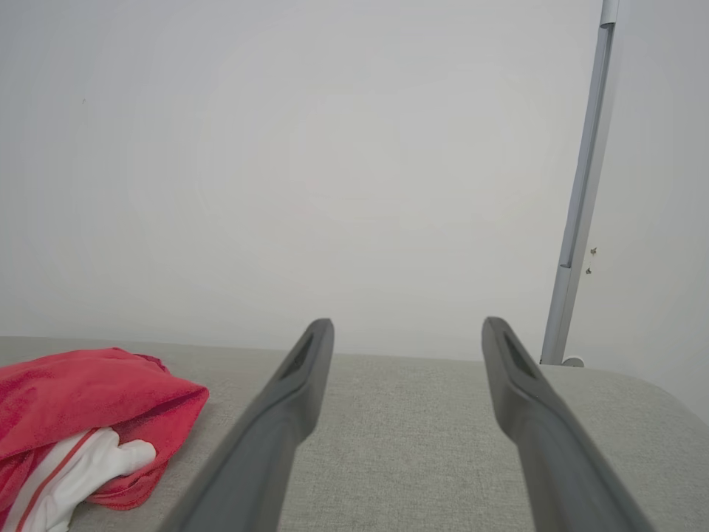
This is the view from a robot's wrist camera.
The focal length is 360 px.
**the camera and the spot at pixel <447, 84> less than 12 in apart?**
No.

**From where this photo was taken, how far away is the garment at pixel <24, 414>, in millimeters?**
271

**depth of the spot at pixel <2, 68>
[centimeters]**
61

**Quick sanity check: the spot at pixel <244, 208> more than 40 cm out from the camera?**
Yes.

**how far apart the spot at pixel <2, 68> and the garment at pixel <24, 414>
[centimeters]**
62

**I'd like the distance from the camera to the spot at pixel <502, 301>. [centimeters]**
61

